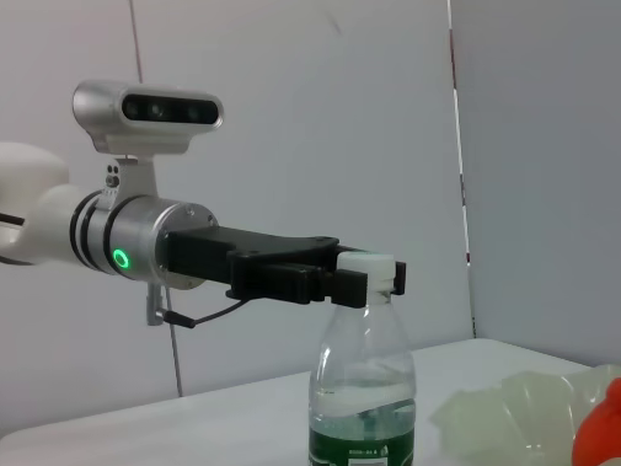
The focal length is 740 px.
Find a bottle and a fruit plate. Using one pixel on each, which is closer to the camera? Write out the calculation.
Bottle: at (363, 383), depth ≈ 39.0 cm
Fruit plate: at (510, 429), depth ≈ 57.5 cm
Compare the depths: 39.0 < 57.5
Closer: bottle
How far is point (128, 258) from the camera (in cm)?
45.8
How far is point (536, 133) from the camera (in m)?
0.90
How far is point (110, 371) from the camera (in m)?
0.84
